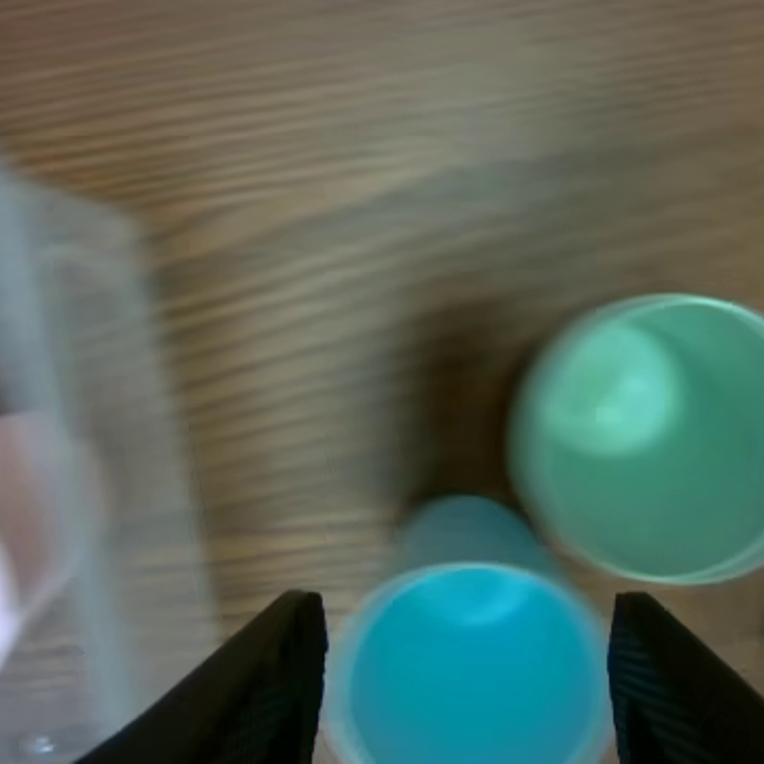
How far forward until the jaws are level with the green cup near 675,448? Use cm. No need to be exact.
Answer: About 14cm.
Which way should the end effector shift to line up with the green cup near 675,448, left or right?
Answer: Looks like right.
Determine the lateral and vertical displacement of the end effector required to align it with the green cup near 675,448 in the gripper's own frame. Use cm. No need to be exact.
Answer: It's 8cm to the right and 5cm down in the gripper's frame.
